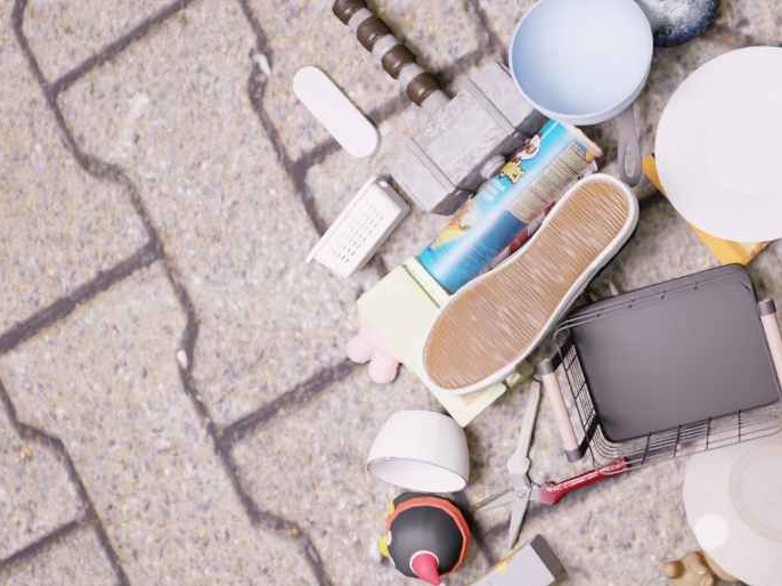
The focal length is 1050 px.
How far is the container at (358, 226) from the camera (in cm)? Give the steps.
Opposite edges: (391, 179), (320, 264)
Physical size across the line of sight ≈ 12.8 cm
Size in pixels = √((391 - 320)² + (264 - 179)²) = 111 px
Distance from the camera = focal length · physical size / size in pixels = 1050 · 12.8 / 111 = 121.1 cm
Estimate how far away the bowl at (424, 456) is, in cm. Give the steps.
Opposite edges: (367, 457), (469, 456)
Physical size across the line of sight ≈ 11.6 cm
Size in pixels = √((469 - 367)² + (457 - 456)²) = 102 px
Distance from the camera = focal length · physical size / size in pixels = 1050 · 11.6 / 102 = 119.4 cm
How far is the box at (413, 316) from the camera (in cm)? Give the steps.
Opposite edges: (384, 276), (498, 398)
Physical size across the line of sight ≈ 18.6 cm
Size in pixels = √((498 - 384)² + (398 - 276)²) = 167 px
Distance from the camera = focal length · physical size / size in pixels = 1050 · 18.6 / 167 = 116.9 cm
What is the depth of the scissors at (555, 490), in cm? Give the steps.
Opposite edges: (537, 382), (509, 549)
Physical size across the line of sight ≈ 19.4 cm
Size in pixels = √((537 - 509)² + (549 - 382)²) = 169 px
Distance from the camera = focal length · physical size / size in pixels = 1050 · 19.4 / 169 = 120.5 cm
